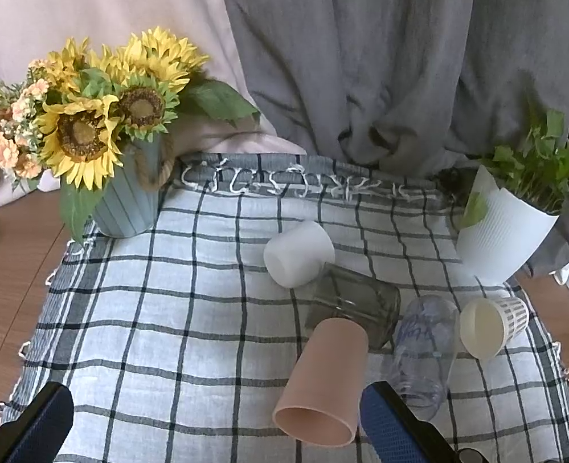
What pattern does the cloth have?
Dark checks on white
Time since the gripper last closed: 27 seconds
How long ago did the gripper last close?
The gripper last closed 27 seconds ago.
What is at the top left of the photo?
It is a bunch of flowers, including sunflowers, in a bucket-like vase.
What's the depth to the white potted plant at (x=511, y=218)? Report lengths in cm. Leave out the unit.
39.6
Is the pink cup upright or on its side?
On its side
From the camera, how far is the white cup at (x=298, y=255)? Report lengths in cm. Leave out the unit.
39.3
